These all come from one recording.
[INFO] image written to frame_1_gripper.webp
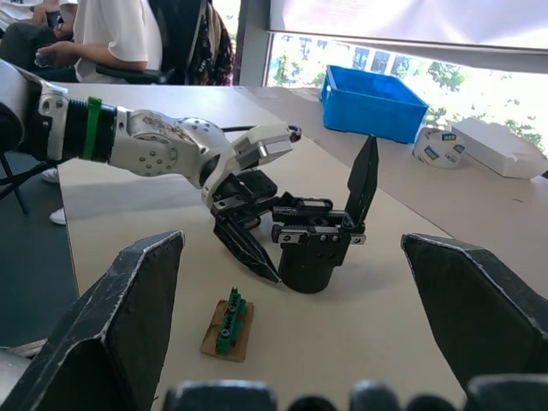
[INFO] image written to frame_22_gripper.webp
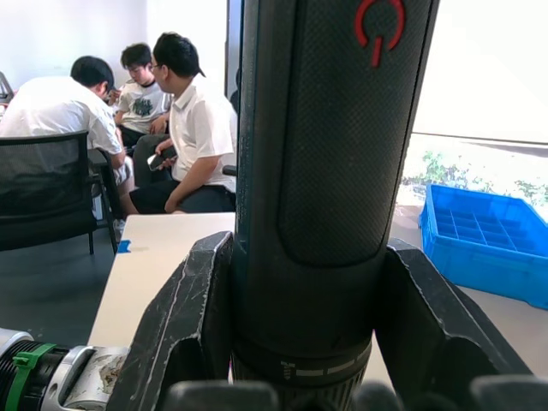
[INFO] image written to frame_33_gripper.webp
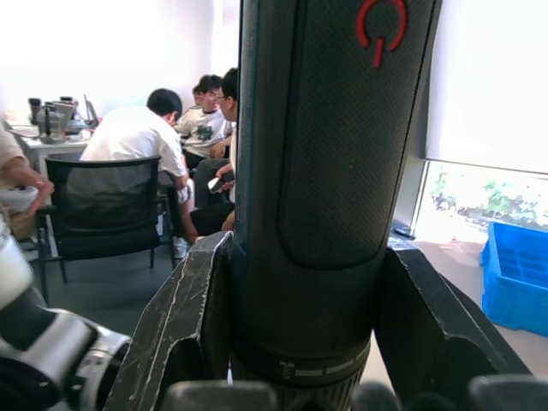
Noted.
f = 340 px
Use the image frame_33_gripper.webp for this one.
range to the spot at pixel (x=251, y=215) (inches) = 3
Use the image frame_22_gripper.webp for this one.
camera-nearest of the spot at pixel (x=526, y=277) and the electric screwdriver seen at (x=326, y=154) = electric screwdriver seen at (x=326, y=154)
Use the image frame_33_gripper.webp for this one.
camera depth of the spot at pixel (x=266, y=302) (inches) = 3
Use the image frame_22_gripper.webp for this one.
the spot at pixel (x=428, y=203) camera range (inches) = 24
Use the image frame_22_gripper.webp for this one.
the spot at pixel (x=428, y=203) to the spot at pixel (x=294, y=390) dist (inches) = 24
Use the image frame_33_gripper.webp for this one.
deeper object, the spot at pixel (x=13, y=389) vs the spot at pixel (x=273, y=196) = spot at pixel (x=13, y=389)
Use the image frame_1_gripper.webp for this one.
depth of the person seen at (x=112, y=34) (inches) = 42
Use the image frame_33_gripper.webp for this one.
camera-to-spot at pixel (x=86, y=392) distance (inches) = 10
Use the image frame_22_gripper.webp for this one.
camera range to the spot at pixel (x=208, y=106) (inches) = 52
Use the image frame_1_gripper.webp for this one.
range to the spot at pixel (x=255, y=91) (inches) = 32
